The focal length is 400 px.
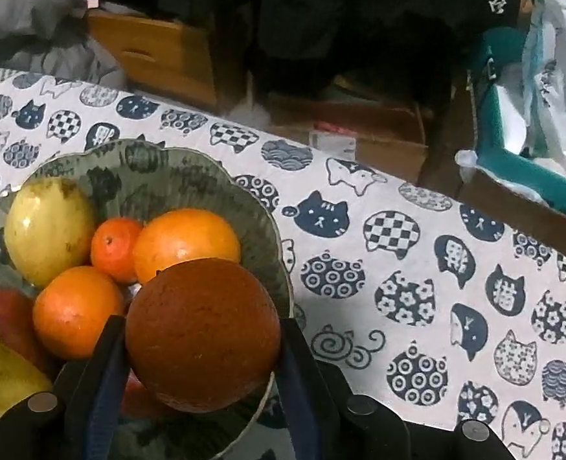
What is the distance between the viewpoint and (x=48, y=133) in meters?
0.33

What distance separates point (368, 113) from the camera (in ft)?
2.25

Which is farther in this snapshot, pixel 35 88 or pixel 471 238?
pixel 35 88

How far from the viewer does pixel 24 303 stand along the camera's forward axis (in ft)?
0.67

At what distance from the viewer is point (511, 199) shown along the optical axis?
0.40 metres

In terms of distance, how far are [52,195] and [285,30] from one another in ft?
1.14

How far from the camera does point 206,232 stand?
0.730ft

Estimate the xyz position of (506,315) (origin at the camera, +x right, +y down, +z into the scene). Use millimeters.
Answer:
(165, 60, 254)

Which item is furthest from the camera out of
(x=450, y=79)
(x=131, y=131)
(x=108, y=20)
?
(x=108, y=20)

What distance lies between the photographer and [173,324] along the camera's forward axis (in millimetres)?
94

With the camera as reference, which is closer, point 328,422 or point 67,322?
point 328,422

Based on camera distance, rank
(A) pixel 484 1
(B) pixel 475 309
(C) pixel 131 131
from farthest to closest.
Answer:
1. (A) pixel 484 1
2. (C) pixel 131 131
3. (B) pixel 475 309

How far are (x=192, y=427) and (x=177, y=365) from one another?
0.15 meters

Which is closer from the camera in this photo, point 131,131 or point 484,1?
point 131,131

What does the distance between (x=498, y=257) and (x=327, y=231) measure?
13.3 centimetres

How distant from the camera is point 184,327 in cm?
9.3

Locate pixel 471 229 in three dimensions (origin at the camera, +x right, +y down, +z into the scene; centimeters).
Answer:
(14.1, -0.1, 27.4)

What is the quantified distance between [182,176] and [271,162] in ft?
0.23

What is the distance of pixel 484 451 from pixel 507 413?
0.683 feet

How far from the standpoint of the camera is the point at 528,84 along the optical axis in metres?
0.40

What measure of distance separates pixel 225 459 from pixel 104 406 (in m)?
0.16

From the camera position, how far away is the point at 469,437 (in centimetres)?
7.1

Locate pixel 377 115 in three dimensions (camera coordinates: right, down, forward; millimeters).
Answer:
(174, -201, 685)
